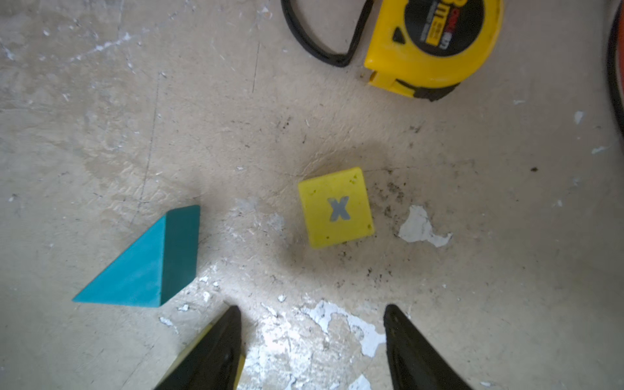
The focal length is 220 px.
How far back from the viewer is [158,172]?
0.406 ft

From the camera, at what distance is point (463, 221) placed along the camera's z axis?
0.130m

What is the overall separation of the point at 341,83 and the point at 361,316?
127mm

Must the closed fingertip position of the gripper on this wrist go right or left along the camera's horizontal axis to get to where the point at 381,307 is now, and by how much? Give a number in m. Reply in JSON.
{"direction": "right", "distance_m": 0.043}

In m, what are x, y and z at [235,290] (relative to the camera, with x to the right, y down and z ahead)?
(-0.044, 0.053, 0.128)

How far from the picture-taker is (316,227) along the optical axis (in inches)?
3.87

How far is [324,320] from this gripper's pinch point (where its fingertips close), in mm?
43

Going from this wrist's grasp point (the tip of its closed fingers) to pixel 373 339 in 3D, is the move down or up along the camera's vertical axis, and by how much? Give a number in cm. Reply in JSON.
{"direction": "down", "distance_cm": 3.1}

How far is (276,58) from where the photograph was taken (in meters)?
0.122

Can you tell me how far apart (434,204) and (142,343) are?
0.615 ft

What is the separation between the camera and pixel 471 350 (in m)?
0.134

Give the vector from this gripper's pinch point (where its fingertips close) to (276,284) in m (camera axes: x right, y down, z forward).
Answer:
(-0.019, -0.001, 0.035)

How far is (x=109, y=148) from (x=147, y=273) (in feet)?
0.244

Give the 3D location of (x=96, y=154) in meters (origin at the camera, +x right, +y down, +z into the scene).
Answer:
(-0.120, -0.021, 0.122)

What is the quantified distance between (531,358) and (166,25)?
282mm

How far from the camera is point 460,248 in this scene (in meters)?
0.131

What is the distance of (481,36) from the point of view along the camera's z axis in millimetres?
98

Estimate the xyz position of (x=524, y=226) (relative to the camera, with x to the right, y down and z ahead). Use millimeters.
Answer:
(127, 18, 131)

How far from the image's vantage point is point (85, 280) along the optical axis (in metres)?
0.126

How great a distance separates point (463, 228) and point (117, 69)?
0.214 metres

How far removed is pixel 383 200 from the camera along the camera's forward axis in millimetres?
128
